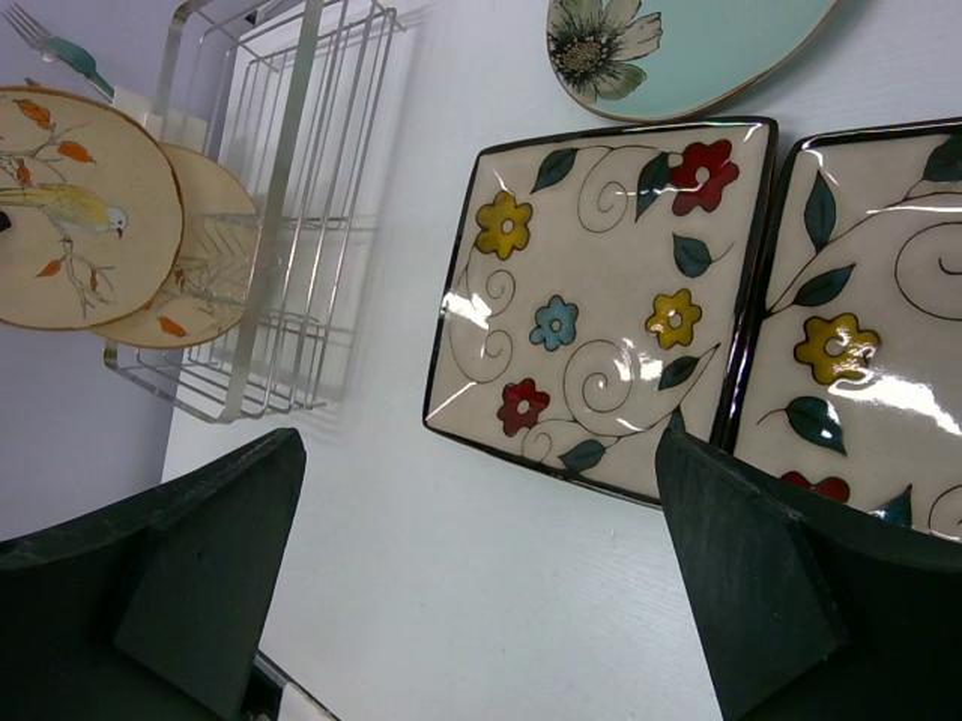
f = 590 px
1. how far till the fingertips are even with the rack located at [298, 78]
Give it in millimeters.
370 mm.
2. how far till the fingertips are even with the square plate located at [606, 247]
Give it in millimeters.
202 mm.
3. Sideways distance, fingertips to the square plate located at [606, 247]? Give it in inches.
3.0 in right.
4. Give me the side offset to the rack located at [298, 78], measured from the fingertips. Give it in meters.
0.137 m left.
